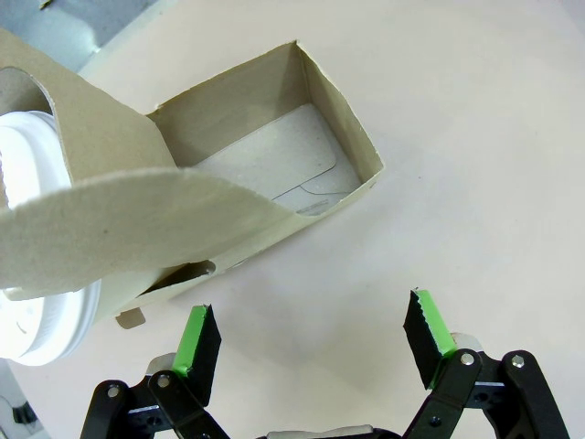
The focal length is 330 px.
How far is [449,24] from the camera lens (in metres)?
0.231

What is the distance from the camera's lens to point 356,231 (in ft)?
0.772

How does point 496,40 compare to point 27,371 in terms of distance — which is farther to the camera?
point 27,371

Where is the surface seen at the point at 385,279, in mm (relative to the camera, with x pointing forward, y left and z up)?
(230, -67, -40)

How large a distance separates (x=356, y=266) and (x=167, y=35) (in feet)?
0.895

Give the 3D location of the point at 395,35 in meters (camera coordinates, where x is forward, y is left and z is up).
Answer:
(0.238, -0.086, 0.159)

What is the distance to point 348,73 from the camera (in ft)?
0.795

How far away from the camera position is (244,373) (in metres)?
0.241

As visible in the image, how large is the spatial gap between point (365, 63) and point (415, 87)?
4.4 cm

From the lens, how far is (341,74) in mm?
244

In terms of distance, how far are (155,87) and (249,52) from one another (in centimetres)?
9.1

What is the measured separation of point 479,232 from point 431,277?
50 millimetres

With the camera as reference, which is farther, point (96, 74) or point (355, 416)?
point (96, 74)

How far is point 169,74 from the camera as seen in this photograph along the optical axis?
0.872 feet

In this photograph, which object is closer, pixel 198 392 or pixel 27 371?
pixel 198 392

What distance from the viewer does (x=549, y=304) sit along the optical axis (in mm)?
207

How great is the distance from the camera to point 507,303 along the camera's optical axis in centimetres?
21.4
